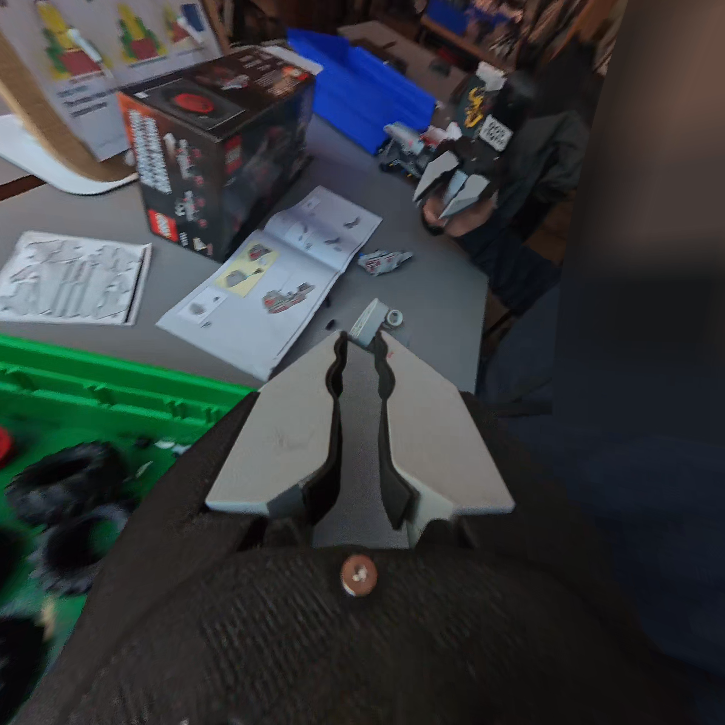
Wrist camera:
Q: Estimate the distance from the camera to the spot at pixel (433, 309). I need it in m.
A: 0.466
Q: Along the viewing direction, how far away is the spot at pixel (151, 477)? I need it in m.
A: 0.238
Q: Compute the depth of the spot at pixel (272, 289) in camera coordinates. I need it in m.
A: 0.373
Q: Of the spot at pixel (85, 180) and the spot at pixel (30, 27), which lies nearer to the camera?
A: spot at pixel (30, 27)
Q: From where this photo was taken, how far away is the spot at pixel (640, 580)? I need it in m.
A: 0.231
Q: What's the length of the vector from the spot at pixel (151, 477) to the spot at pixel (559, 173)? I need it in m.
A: 1.504
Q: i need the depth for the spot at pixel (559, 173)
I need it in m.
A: 1.139
